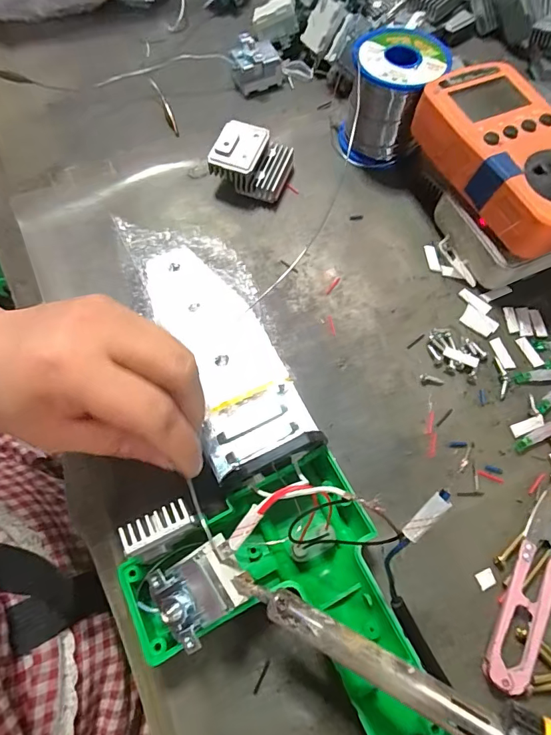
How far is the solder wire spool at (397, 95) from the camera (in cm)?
31.1
